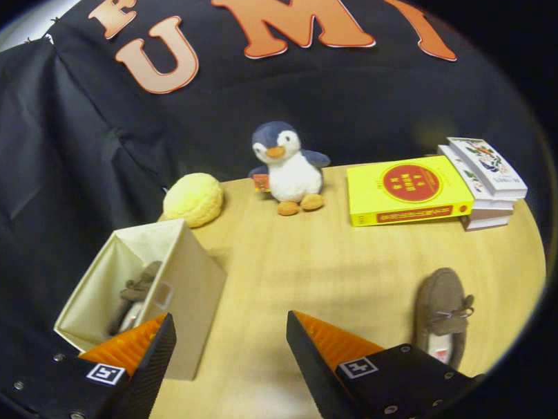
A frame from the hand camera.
1. How much more remote from the camera is pixel (260, 320) than pixel (132, 375) (centimeters)?
Approximately 28.5 cm.
2. Work out how far the wooden table at (305, 271) is from the camera's viewpoint. Answer in centimeters.
Depth: 39.8 cm.
3. How far from the camera would you say pixel (224, 193) is (centimeters)?
I'd estimate 67.5 cm.
4. Say whether pixel (276, 178) is located less than 70 cm from the camera that shot this.
yes
